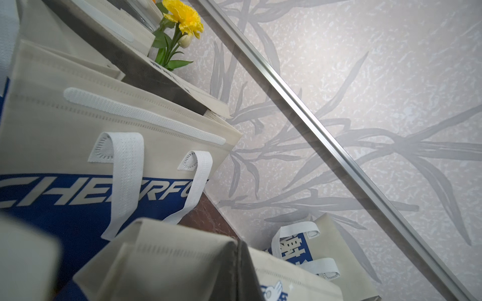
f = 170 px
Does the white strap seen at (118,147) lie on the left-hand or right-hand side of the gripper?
left
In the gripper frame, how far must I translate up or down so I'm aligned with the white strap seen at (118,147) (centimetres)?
up: 2.5 centimetres
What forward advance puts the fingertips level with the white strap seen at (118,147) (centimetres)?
7.0 centimetres
